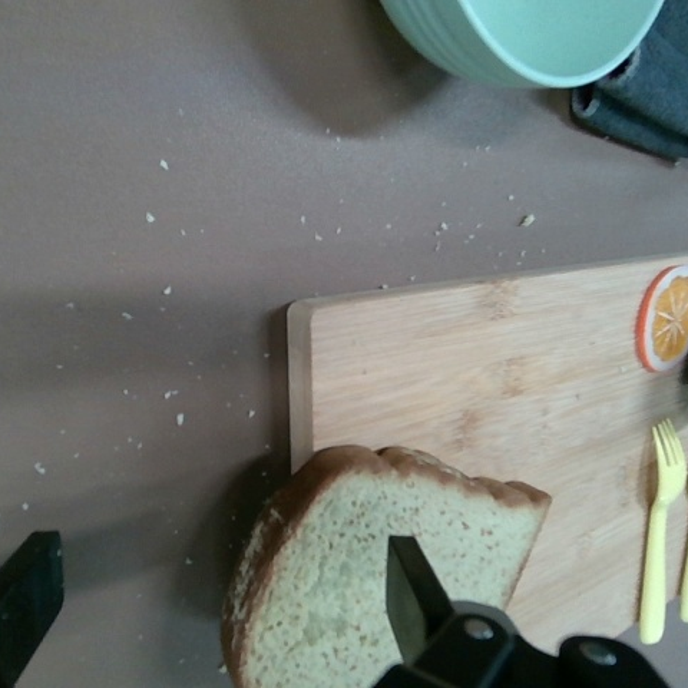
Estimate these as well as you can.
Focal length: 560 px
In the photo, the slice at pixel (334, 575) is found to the right of the gripper.
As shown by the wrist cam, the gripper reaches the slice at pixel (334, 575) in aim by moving down.
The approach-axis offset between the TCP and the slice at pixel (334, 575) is 2.9 centimetres.
